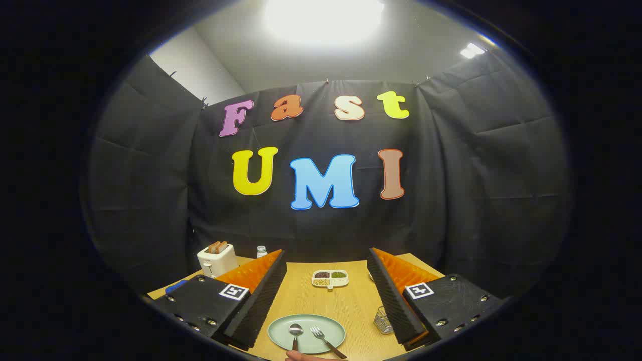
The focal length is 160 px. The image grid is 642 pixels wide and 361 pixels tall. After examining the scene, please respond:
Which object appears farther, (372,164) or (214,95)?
(214,95)

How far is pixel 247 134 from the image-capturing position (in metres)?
0.900

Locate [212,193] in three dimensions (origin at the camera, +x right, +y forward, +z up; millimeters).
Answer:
(-732, 885, -51)

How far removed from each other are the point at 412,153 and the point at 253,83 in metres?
2.297

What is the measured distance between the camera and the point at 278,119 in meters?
0.896

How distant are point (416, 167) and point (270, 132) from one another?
0.881 metres

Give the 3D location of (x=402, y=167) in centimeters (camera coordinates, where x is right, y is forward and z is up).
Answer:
(42.6, 83.6, 12.2)

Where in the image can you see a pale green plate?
(329, 327)

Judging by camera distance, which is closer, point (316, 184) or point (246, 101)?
point (316, 184)

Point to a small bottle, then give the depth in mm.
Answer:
(262, 250), 611 mm

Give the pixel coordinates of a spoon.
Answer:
(295, 332)

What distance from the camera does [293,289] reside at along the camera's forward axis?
1.769ft

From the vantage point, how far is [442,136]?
30.67 inches

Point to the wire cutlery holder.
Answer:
[383,320]

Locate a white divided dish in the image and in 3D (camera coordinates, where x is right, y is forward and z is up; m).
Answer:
(330, 280), at (0.023, 0.607, -0.464)

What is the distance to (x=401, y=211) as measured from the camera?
0.820 metres

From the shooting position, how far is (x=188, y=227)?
868mm

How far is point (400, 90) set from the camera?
87.7 cm

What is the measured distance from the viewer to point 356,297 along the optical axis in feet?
1.535

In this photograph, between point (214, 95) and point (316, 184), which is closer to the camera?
point (316, 184)

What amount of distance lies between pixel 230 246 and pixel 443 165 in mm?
1265

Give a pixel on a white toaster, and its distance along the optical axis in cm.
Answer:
(216, 259), 49.4 cm

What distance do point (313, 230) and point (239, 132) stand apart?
829mm
